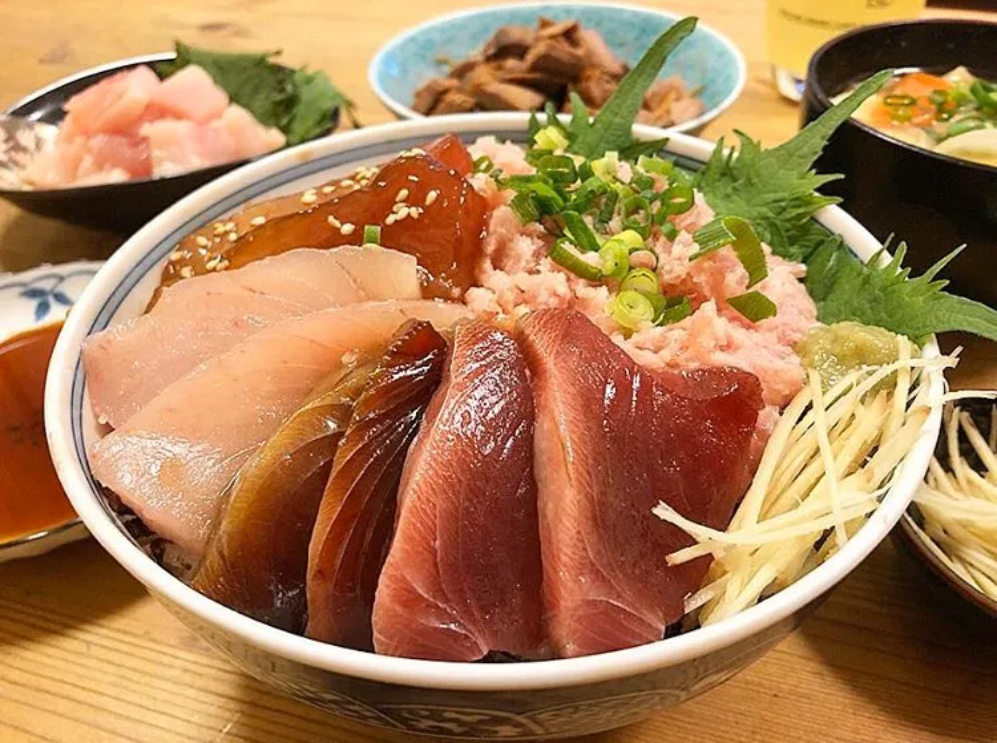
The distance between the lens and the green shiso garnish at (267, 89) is 51.2 cm.
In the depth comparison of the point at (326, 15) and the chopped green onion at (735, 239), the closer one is the chopped green onion at (735, 239).
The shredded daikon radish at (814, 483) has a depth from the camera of 28.2 cm.
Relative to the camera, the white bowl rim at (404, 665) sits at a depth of 23.9 cm.
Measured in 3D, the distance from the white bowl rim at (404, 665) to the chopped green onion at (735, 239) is 12.4 cm.
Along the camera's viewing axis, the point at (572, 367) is 26.7 cm out.
